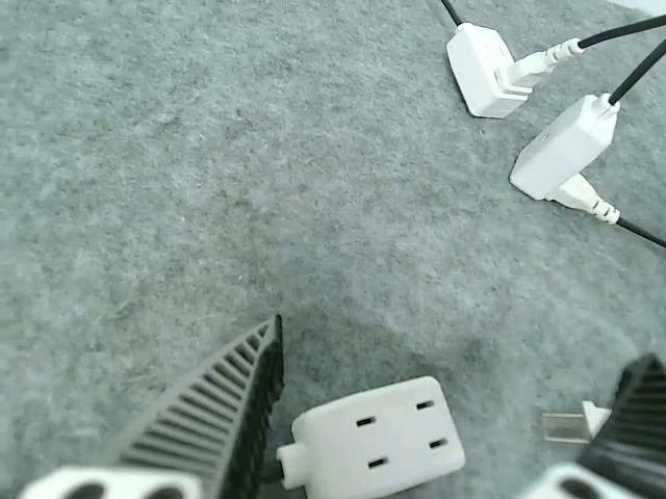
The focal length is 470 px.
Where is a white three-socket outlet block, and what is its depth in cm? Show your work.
Pixel: (369, 436)
Endpoints: (283, 473), (450, 418)
Span in the image = sqrt((450 - 283)^2 + (473 - 418)^2) = 176 px
Actual span: about 5.6 cm
Depth = focal length * actual span / span in the image = 470 * 5.6 / 176 = 15.0 cm
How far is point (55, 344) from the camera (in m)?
0.14
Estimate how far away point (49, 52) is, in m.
0.19
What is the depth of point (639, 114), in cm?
33.2
